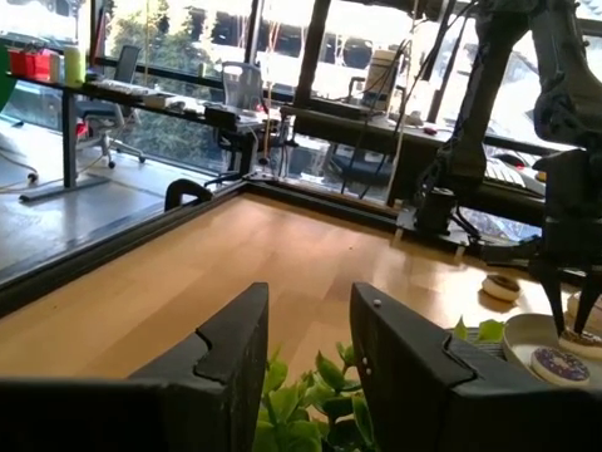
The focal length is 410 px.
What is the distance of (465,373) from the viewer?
62mm

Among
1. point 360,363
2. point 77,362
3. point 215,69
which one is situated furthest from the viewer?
point 215,69

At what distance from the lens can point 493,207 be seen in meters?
0.851

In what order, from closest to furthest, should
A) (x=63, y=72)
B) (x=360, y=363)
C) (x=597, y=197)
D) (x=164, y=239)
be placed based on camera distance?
(x=360, y=363) → (x=597, y=197) → (x=164, y=239) → (x=63, y=72)

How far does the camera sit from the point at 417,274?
1.998 ft

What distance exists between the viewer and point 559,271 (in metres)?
0.480

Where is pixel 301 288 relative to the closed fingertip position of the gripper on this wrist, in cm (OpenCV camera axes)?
(-0.2, 5.6, 39.1)

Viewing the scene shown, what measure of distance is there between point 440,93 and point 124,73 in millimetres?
1944

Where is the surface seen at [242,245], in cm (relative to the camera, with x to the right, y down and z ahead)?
(-8.5, 2.8, 58.1)

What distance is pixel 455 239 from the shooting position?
0.712m

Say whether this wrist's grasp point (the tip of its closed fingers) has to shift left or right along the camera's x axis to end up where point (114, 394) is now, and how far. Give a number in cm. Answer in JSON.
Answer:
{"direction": "left", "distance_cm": 1.7}

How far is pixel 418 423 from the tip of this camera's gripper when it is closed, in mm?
47

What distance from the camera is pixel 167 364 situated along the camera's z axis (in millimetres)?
60

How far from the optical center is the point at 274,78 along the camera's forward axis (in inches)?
101.60

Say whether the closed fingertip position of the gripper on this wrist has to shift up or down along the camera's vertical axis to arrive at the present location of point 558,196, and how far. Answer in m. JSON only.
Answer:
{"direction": "up", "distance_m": 0.054}

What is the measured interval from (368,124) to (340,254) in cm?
44.3

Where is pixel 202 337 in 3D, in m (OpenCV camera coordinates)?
(-0.017, 0.020, 0.070)

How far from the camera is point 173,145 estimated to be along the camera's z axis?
109.55 inches

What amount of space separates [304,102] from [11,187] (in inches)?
70.78

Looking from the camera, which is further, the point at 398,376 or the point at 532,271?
the point at 532,271

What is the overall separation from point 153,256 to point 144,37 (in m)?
2.631

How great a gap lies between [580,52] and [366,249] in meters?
0.375

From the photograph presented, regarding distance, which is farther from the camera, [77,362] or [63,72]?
[63,72]

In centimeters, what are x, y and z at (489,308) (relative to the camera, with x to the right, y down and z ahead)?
(24.9, 10.9, 55.5)

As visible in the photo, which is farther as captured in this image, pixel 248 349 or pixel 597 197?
pixel 597 197

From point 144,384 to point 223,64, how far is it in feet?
8.242

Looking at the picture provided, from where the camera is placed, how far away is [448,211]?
2.378ft
